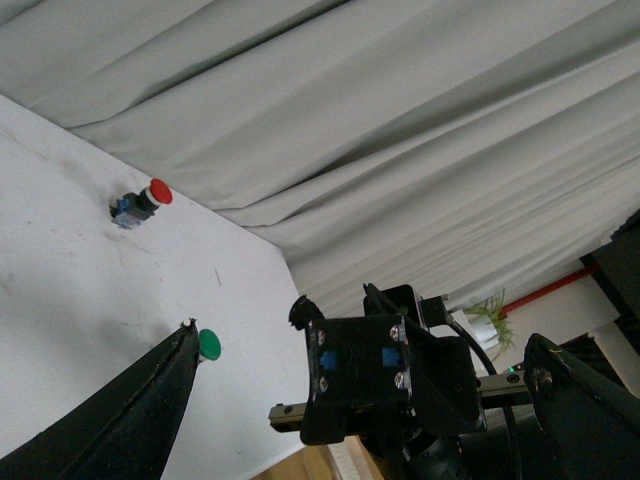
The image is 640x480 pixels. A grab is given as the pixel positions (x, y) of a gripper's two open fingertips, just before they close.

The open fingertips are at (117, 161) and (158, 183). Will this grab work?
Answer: No

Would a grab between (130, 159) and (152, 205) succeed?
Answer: No

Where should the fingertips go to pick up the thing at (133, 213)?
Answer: [[122, 189], [164, 209]]

